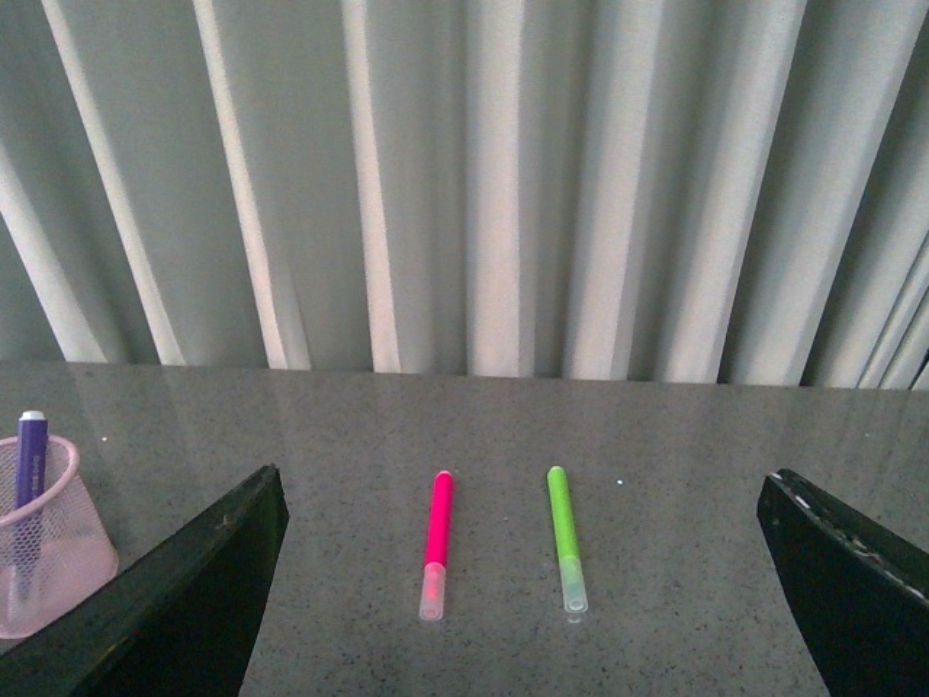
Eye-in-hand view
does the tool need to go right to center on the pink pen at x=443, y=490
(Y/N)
N.
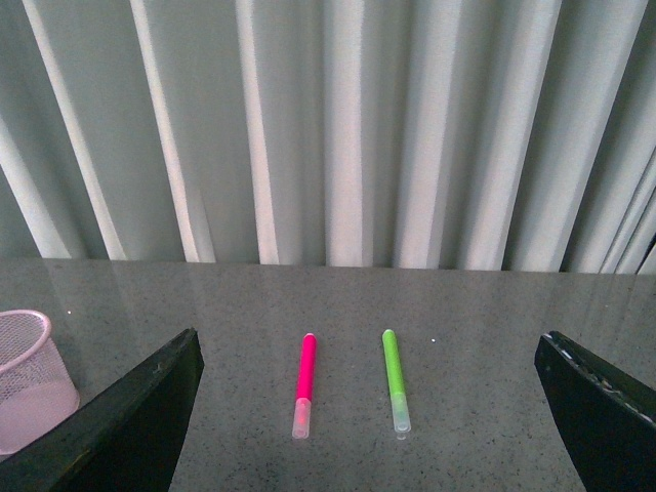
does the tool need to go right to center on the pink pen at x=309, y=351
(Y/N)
N.
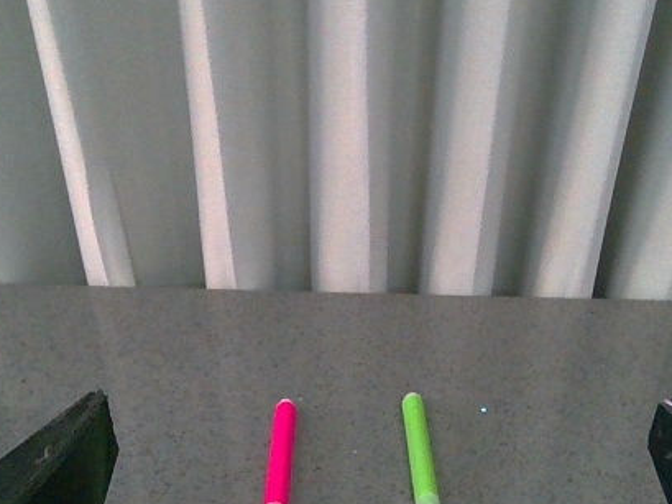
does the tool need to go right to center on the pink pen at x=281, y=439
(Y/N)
N.
